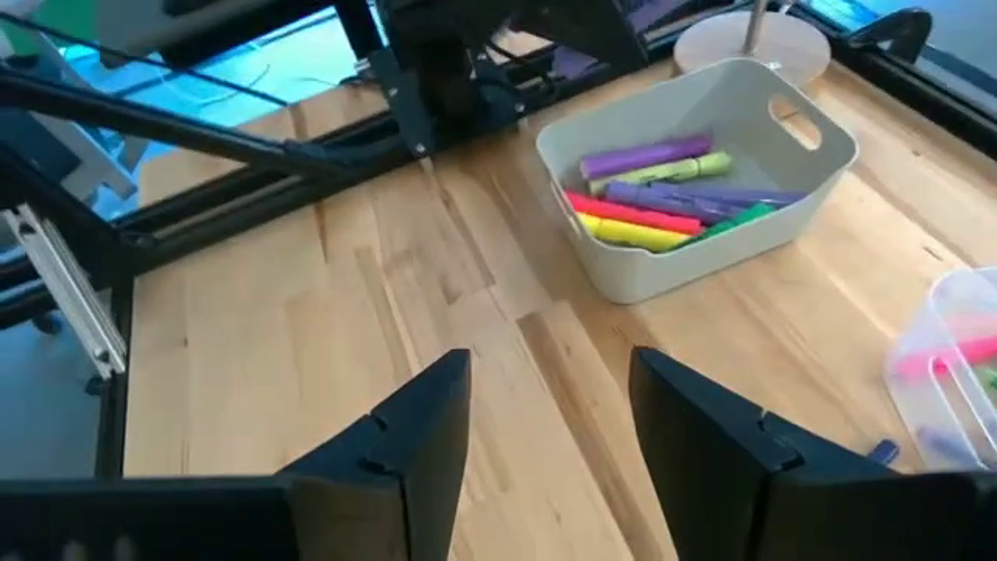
Estimate the camera's range to the yellow marker at pixel (620, 232). Use cm.
40.1 centimeters
Estimate the left/right move needed to align the gripper with the purple marker at pixel (614, 162). Use cm.
8.1 centimeters right
Given the gripper's current pointing direction, how far ahead of the fingertips is the purple marker at pixel (614, 162) in cm?
34.2 centimeters
can u tell if the yellow marker at pixel (620, 232) is left or right of gripper
right
